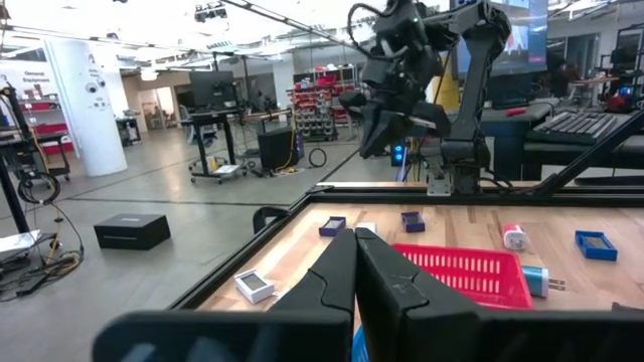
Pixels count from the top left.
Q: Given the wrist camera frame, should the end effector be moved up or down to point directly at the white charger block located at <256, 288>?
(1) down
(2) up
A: 1
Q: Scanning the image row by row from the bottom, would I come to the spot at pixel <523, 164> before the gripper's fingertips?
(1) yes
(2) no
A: 2
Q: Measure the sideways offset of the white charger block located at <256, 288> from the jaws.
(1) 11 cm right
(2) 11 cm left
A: 2
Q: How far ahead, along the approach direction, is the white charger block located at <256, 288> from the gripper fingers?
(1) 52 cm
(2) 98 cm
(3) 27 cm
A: 3
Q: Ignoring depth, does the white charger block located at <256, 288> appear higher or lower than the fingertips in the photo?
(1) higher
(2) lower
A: 2
